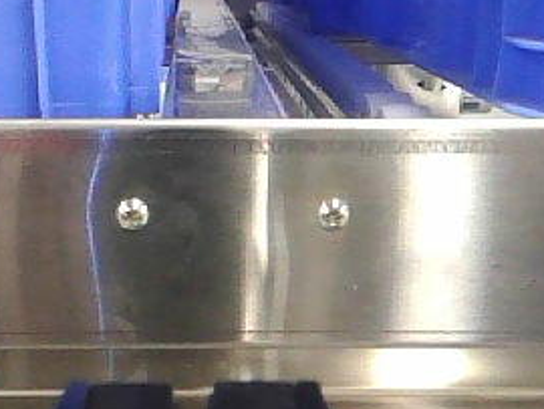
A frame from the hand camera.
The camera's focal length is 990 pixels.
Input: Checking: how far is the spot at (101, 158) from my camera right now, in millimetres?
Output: 280 millimetres
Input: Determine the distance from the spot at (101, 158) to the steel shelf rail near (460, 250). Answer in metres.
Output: 0.106 metres
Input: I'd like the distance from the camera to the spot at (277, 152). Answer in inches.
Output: 11.1 inches
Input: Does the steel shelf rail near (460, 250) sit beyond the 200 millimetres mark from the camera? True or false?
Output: true
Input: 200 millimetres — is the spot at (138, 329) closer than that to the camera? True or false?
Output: false
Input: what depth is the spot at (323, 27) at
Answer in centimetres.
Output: 74.7 centimetres
